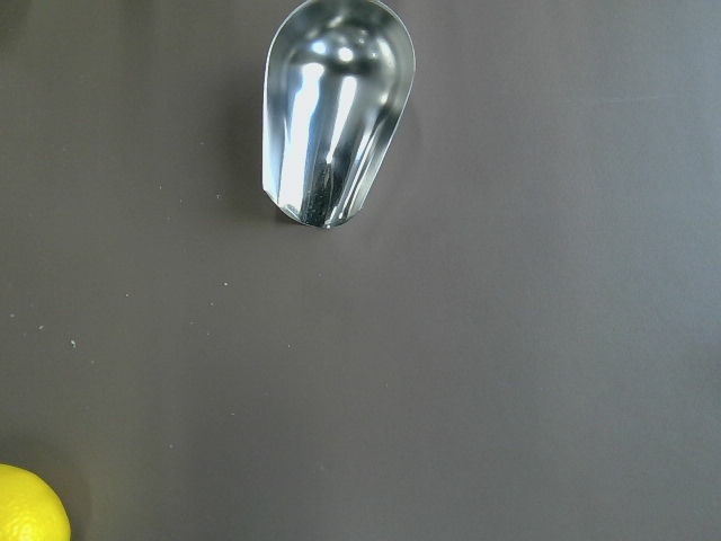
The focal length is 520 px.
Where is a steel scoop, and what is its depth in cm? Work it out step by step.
Position in the image: (341, 56)
Opposite edges: (263, 109), (399, 116)
Span in the image = sqrt((399 - 263)^2 + (116 - 109)^2) = 136 px
Physical span ≈ 9.0 cm
Distance from the camera = focal length * physical span / span in the image = 520 * 9.0 / 136 = 34.4 cm
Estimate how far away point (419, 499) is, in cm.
32.4
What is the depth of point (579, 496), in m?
0.318
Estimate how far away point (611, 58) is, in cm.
36.5
